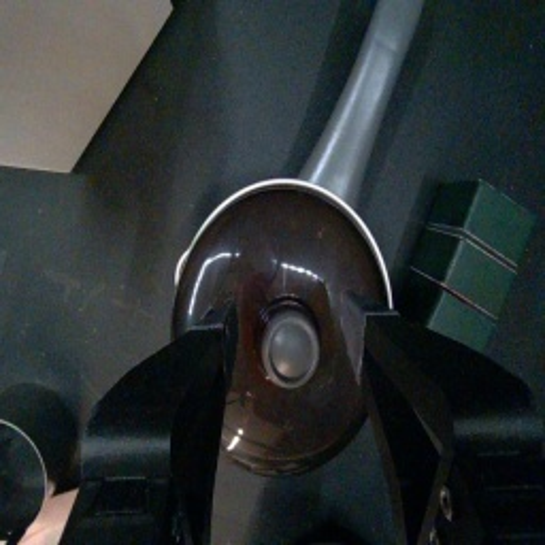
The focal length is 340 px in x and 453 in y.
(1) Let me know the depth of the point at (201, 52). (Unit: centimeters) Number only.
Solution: 21.7
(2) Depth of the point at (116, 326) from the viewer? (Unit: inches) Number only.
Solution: 9.2
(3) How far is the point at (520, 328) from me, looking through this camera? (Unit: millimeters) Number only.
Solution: 252
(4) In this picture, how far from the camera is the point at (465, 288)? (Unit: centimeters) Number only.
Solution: 19.6
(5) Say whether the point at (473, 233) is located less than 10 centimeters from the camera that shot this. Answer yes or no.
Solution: no
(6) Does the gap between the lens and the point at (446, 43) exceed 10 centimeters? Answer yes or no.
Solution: yes
